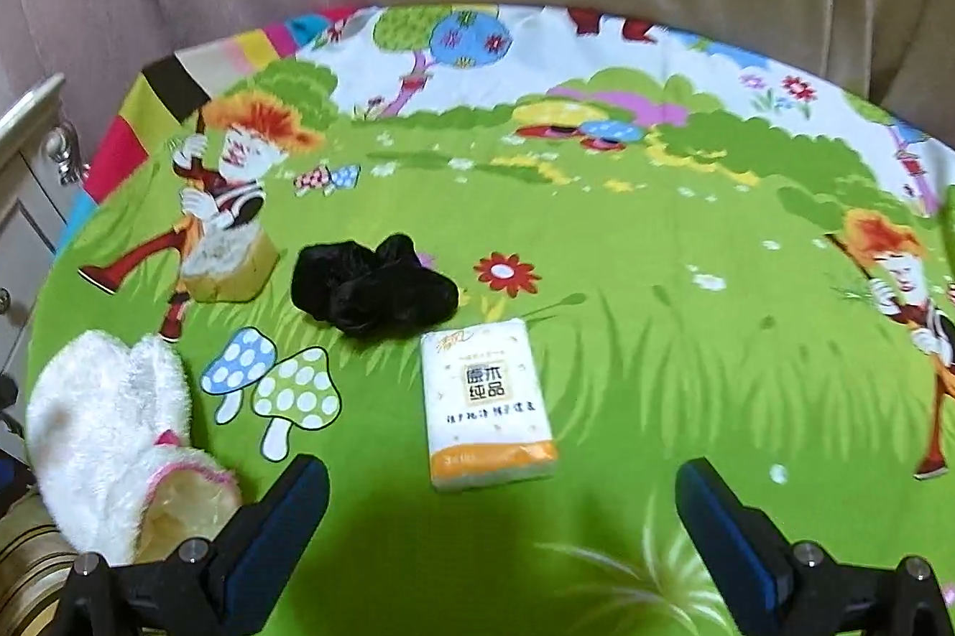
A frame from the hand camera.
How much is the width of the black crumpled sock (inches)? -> 2.0 in.
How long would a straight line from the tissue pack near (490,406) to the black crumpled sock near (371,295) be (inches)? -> 3.0 in.
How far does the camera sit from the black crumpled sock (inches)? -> 8.0 in.
